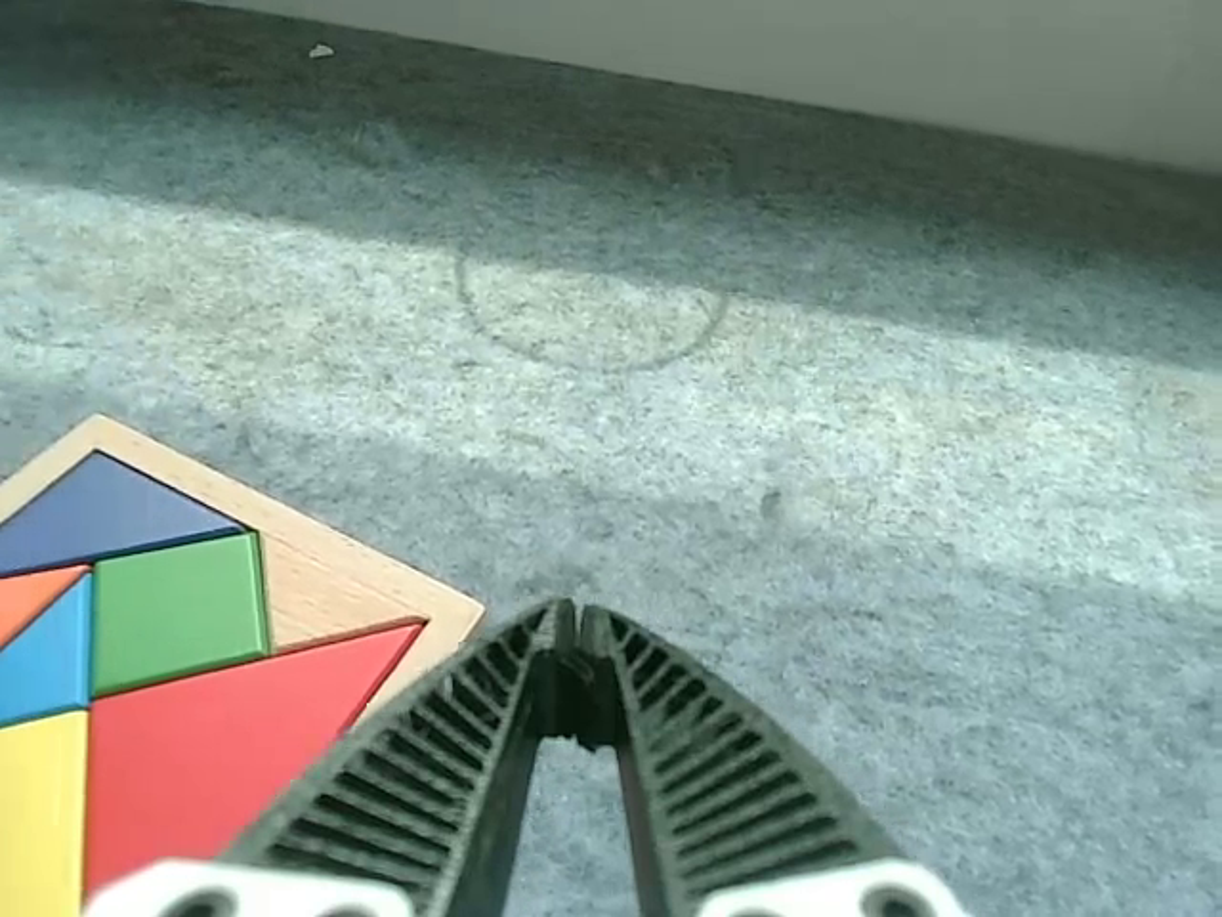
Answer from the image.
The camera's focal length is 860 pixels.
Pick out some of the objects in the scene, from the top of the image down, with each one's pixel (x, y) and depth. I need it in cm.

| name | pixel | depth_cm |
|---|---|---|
| blue triangle block | [104, 507] | 20.8 |
| orange triangle block | [21, 598] | 19.0 |
| green square block | [159, 616] | 19.0 |
| wooden tangram puzzle | [180, 642] | 18.6 |
| blue triangle block | [46, 669] | 17.9 |
| yellow block | [42, 761] | 16.8 |
| red triangle block | [180, 767] | 17.0 |

